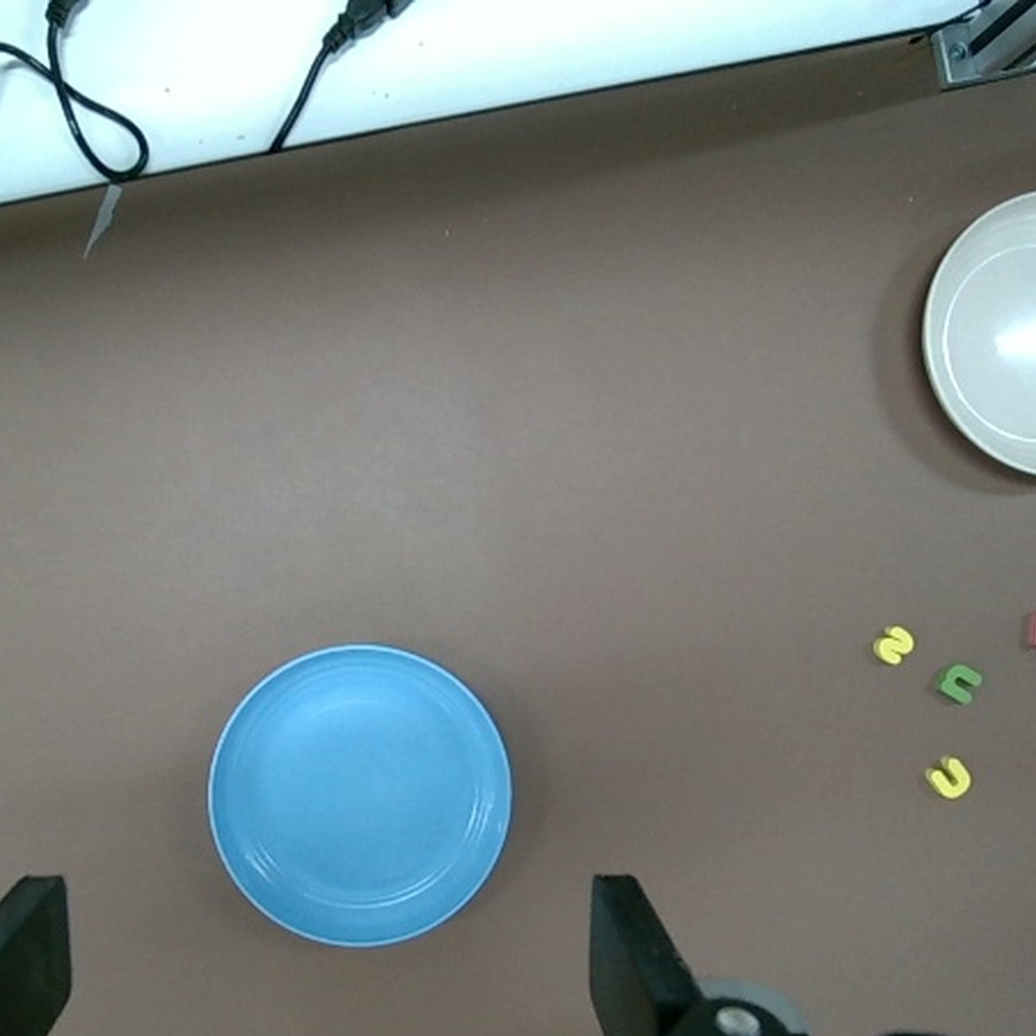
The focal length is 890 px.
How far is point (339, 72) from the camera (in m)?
0.611
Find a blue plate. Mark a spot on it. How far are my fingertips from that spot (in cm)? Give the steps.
Where the fingertips would meet: pixel (333, 894), depth ~ 16.4 cm
Blue plate: pixel (360, 778), depth ~ 59.8 cm
Forward = object depth - fingertip depth = 59.8 - 16.4 = 43.4 cm
Right of the fingertips ~ -0.9 cm
Down from the fingertips ~ 8.6 cm
Total distance = sqrt(forward**2 + right**2 + down**2) = sqrt(43.4**2 + (-0.9)**2 + 8.6**2) = 44.3 cm
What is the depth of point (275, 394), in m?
0.606
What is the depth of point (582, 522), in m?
0.609
